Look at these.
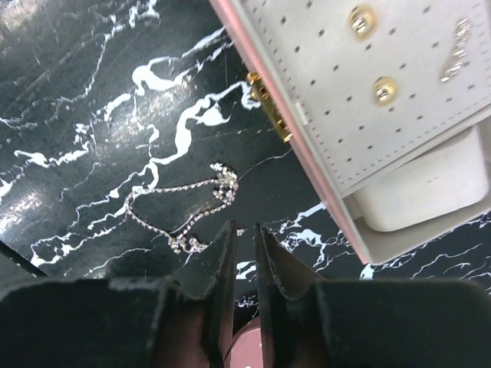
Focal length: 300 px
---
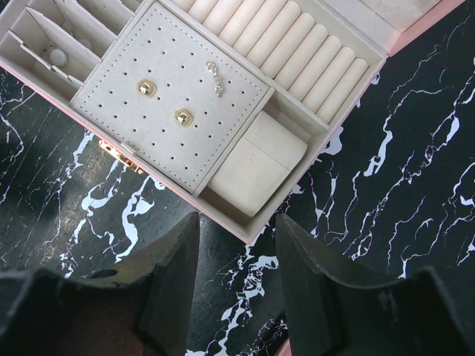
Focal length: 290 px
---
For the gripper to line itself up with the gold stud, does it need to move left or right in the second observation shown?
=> left
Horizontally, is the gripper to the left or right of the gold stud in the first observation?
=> left
